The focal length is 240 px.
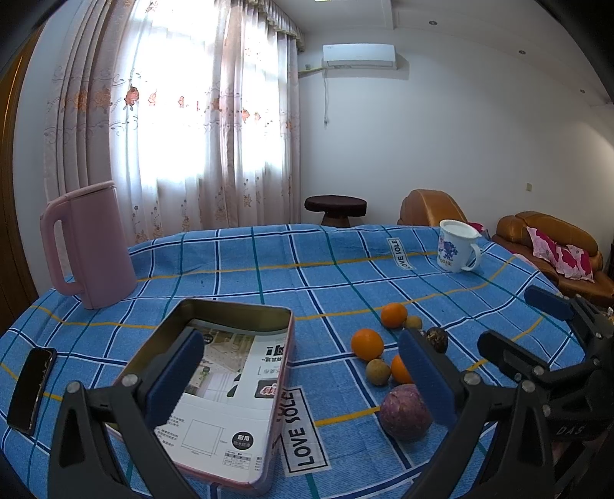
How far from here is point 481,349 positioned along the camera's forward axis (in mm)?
105

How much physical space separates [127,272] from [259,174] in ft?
5.54

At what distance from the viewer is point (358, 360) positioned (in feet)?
0.81

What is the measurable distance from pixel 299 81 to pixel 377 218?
1.88 meters

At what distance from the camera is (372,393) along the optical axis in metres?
0.20

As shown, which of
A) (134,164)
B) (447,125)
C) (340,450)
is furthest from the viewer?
(447,125)

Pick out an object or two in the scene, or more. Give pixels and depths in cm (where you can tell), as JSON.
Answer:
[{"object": "white mug", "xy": [459, 246], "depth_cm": 41.5}, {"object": "pink kettle", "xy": [86, 246]}, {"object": "pink tin", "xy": [269, 403]}, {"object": "black phone", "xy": [31, 388]}, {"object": "purple round fruit", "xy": [405, 413], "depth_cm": 14.0}]

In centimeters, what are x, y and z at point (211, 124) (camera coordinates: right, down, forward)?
(-53.9, -83.7, 117.0)

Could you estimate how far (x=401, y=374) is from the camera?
19.1 centimetres

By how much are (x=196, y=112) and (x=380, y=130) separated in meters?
1.87

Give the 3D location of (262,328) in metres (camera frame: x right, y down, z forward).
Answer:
(-0.047, 0.082, 0.284)

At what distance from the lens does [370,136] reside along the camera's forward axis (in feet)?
7.15

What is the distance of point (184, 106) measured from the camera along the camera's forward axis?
970mm

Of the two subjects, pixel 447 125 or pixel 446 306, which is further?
pixel 447 125

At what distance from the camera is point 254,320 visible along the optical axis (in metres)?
0.28

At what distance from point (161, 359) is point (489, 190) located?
9.650ft

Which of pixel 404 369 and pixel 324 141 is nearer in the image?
pixel 404 369

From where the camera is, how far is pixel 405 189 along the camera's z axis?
227.1 cm
